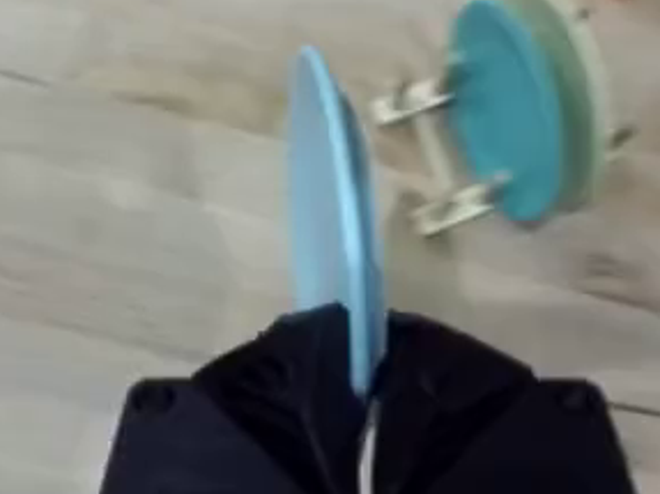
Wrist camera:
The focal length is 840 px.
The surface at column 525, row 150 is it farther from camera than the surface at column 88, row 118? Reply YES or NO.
NO

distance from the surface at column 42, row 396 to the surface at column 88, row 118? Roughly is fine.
16 centimeters

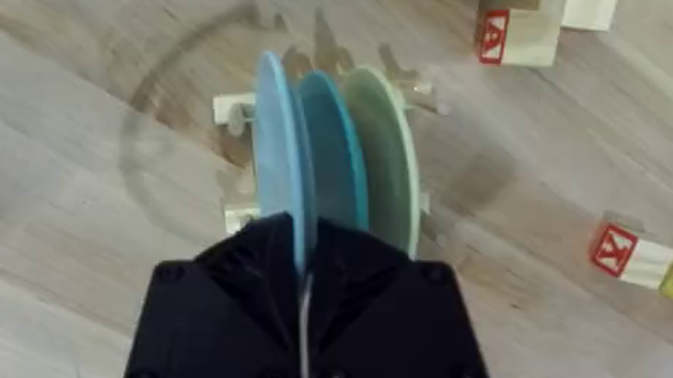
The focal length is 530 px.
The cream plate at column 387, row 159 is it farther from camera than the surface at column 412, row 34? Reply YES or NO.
NO

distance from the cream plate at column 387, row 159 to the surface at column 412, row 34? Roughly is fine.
12 centimeters

